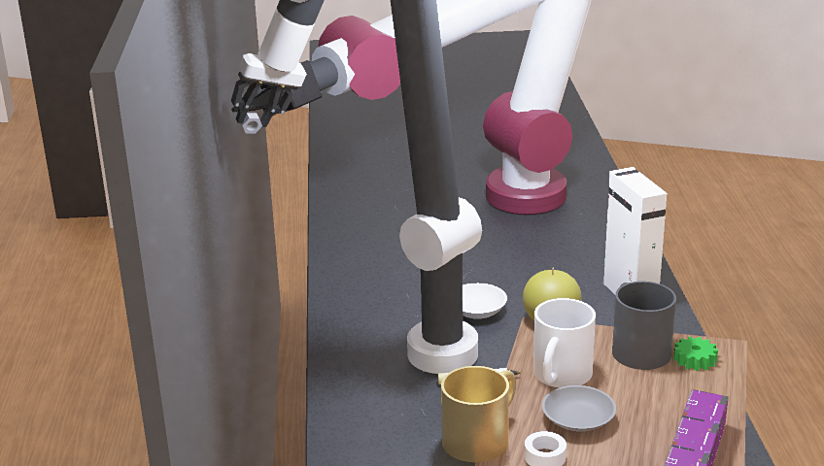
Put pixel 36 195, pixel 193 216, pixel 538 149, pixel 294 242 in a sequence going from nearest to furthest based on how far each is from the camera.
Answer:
pixel 193 216
pixel 538 149
pixel 294 242
pixel 36 195

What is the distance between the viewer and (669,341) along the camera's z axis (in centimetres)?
161.1

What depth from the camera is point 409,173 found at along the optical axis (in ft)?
7.134

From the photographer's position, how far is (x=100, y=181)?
3.585 meters

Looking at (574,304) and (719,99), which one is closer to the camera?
(574,304)

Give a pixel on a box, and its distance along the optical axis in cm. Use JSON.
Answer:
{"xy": [634, 229], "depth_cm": 169.2}

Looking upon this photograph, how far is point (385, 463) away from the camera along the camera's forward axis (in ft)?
4.769

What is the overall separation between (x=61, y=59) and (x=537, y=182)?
1.858 m

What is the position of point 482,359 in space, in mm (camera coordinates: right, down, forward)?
(94, 169, 1644)

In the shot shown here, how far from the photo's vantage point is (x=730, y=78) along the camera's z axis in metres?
3.838

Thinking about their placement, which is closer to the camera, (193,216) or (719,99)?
(193,216)

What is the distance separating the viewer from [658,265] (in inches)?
67.41

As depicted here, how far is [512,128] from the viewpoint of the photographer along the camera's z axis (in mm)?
1969

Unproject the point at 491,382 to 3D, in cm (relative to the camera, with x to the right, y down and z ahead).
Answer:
(9.5, 18.0, 148.3)

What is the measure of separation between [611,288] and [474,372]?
0.384m

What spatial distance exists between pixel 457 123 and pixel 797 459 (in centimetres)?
100.0

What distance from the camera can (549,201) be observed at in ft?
6.606

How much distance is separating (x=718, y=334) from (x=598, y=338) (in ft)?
4.587
